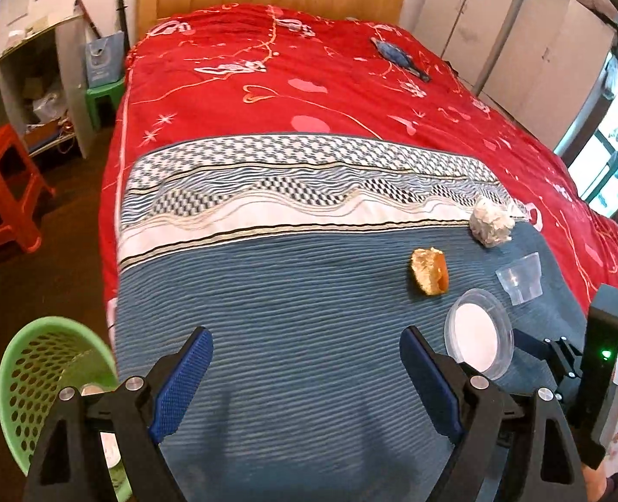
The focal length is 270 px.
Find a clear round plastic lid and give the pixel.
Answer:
(478, 337)

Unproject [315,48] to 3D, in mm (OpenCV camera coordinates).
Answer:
(30, -768, 796)

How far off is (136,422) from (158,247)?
0.660 feet

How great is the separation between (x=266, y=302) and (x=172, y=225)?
0.125 m

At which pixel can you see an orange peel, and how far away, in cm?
[430,271], 22.5 cm

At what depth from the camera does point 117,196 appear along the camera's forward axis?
274 mm

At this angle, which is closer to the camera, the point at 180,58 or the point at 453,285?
the point at 453,285

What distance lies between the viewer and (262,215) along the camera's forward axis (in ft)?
0.800

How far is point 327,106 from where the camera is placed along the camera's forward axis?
16.70 inches

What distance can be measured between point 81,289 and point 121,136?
1.889 ft

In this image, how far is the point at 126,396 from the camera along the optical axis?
0.059m

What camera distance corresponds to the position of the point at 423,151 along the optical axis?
40.7cm

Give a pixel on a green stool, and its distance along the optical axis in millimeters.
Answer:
(105, 92), 878 millimeters

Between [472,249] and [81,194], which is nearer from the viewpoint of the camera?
[472,249]

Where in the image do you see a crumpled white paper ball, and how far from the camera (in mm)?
(491,223), 275 mm

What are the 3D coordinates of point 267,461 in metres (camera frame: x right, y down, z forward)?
(-0.026, 0.135, 0.130)

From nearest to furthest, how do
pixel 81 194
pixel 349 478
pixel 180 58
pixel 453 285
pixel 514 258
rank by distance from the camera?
1. pixel 349 478
2. pixel 453 285
3. pixel 514 258
4. pixel 180 58
5. pixel 81 194

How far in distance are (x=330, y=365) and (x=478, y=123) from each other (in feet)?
3.023

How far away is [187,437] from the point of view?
0.441 ft

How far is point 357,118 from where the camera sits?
1.371 ft

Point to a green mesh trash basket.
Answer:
(24, 378)

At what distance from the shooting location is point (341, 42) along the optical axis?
95.5 centimetres

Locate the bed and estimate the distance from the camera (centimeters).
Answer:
[305, 72], 54.2 centimeters
